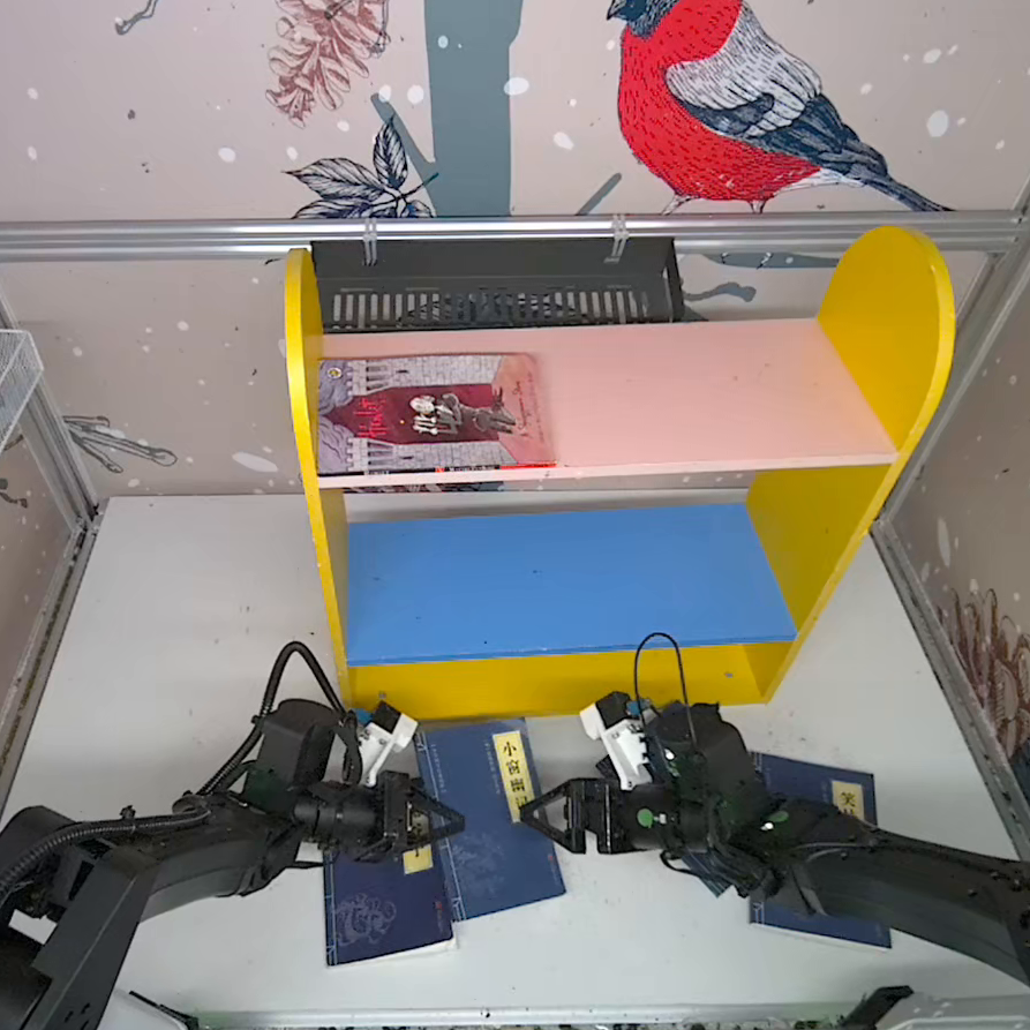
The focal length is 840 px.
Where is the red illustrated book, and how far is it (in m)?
(380, 414), 0.719 m
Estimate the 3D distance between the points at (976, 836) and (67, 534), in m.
1.239
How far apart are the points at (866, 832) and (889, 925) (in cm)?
6.3
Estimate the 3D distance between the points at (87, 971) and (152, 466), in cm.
89.2
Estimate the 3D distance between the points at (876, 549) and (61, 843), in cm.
109.3
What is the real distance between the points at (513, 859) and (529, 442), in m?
0.421
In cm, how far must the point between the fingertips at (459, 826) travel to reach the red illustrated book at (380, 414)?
41.2
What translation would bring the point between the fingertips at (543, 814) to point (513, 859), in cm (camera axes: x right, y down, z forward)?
-3.0, 4.5, 0.1
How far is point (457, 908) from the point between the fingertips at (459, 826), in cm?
7.8
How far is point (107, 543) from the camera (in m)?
1.206
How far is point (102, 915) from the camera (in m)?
0.457
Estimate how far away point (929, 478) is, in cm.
118.0
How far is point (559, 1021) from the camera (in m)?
0.808
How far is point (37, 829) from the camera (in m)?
0.488
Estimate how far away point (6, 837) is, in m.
0.486
